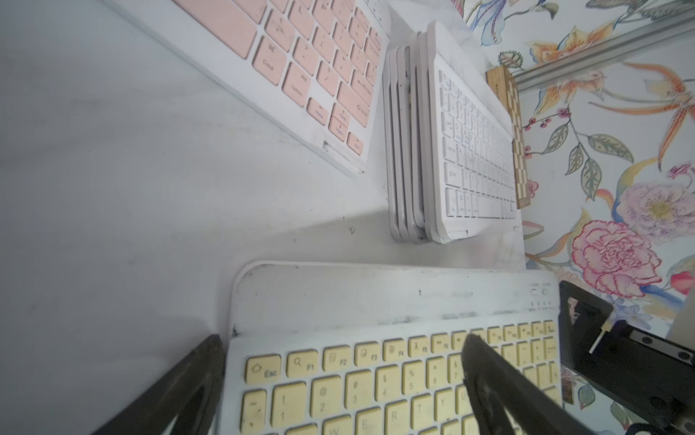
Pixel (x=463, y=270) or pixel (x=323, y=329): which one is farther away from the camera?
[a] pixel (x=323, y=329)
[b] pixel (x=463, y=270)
[b]
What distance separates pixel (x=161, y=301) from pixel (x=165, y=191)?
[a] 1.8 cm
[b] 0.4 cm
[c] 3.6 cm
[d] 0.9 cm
[c]
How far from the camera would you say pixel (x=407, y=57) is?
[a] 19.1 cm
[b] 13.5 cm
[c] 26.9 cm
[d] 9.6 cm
[a]
